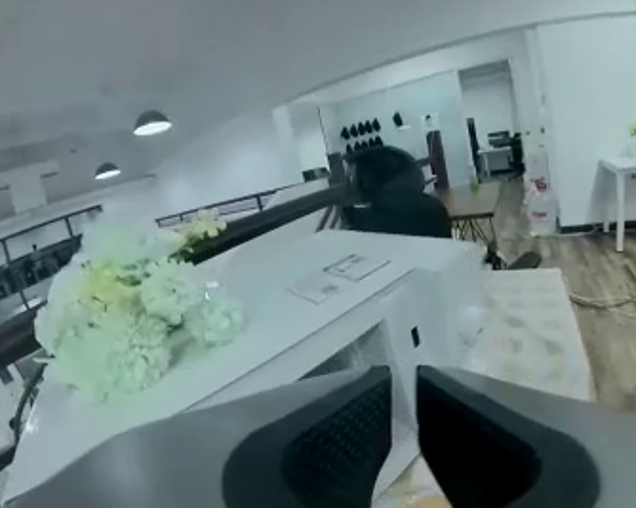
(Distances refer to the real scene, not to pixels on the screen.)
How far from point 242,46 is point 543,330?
471.8 cm

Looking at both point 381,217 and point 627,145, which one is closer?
point 381,217

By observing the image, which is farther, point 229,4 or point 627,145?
point 229,4

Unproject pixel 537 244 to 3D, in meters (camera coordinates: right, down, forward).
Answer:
(2.156, -0.056, 2.314)

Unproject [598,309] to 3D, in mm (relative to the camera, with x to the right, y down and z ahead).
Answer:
(1687, 402, 1236)

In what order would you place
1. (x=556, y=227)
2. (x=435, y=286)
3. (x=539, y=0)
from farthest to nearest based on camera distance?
(x=556, y=227) → (x=539, y=0) → (x=435, y=286)

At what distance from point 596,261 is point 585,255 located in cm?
15.8

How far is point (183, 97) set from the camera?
15.282 feet

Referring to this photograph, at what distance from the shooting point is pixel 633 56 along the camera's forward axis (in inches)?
47.85

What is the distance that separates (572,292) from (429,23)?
287.4cm

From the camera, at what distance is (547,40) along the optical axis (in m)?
1.688

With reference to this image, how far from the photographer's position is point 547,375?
13.44 inches

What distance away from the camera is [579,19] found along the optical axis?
1.403 meters

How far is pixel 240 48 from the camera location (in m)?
3.660

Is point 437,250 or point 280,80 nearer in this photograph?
point 437,250

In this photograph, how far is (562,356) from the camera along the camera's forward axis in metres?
0.355

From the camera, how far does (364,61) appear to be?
2829mm

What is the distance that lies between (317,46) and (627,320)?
404.2 centimetres

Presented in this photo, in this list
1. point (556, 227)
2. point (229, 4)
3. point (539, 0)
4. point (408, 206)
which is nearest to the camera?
point (408, 206)

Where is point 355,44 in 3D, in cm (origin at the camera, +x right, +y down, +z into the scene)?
(30.4, -238.5, 280.2)

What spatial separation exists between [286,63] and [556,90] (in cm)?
326.1

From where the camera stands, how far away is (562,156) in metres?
2.043

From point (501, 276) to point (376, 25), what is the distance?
10.540 ft
